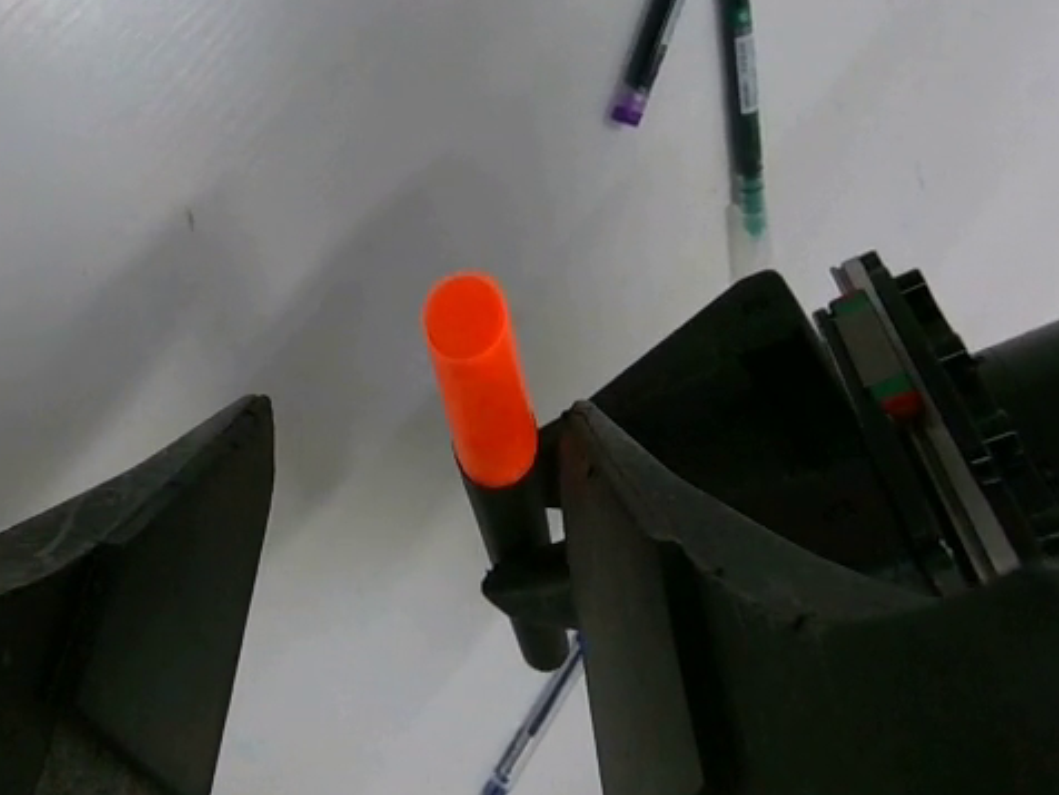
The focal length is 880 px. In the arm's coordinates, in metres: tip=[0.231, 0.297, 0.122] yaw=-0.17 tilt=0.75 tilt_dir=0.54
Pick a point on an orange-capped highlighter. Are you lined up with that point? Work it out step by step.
Orange-capped highlighter: at (463, 312)
Going straight down, the gripper lands at: (185, 240)
Gap right in the picture ≈ 0.011 m
Gap up in the picture ≈ 0.016 m (as if seen from straight overhead; perspective puts the point's pixel below the landing spot)
Picture right, in the arm's axes = (cos(yaw), sin(yaw)) = (cos(-0.17), sin(-0.17)) = (0.986, -0.169)
Picture up, in the arm's axes = (-sin(yaw), cos(yaw)) = (0.169, 0.986)
Move = gap right × picture right + gap up × picture up = 0.011 × (0.986, -0.169) + 0.016 × (0.169, 0.986) = (0.014, 0.014) m
New position = tip + move = (0.231, 0.297) + (0.014, 0.014) = (0.245, 0.311) m
Distance to move = √(0.014² + 0.014²) = 0.01980 m
Lined up (within 0.02 m)? 0.01980 < 0.02, so yes
